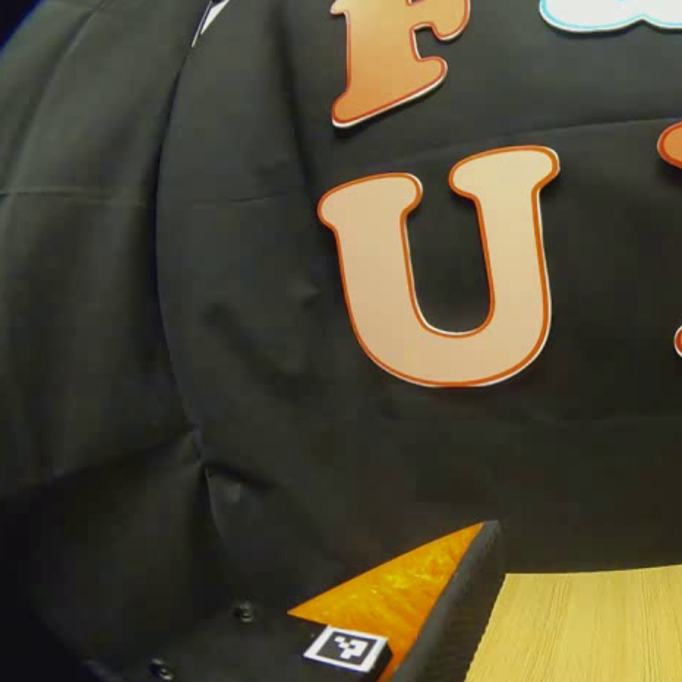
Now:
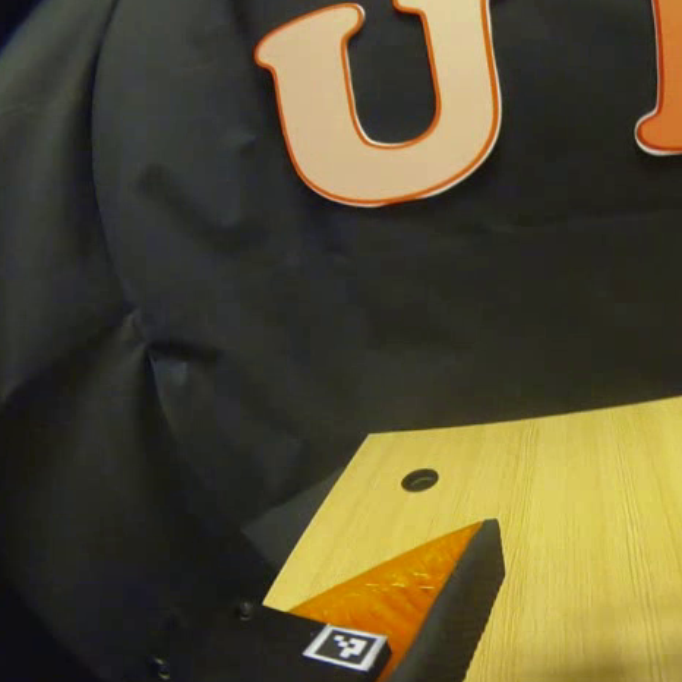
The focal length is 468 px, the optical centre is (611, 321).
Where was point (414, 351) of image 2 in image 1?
[459, 513]
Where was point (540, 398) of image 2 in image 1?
[574, 563]
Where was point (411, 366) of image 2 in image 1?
[455, 525]
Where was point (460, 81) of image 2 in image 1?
[512, 279]
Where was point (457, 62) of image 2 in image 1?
[509, 258]
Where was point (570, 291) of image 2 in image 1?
[608, 475]
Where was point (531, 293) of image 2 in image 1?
[572, 475]
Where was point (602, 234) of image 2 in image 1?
[640, 427]
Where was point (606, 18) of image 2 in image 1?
[650, 216]
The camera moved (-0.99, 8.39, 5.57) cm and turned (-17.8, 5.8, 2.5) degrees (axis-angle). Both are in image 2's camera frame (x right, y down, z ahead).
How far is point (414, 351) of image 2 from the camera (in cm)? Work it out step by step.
Same point in image 1: (459, 513)
Lens distortion: too large to triangulate
Estimated depth ≈ 58.7 cm
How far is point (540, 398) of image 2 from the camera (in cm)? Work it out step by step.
Same point in image 1: (574, 563)
Lens distortion: too large to triangulate
Estimated depth ≈ 64.1 cm
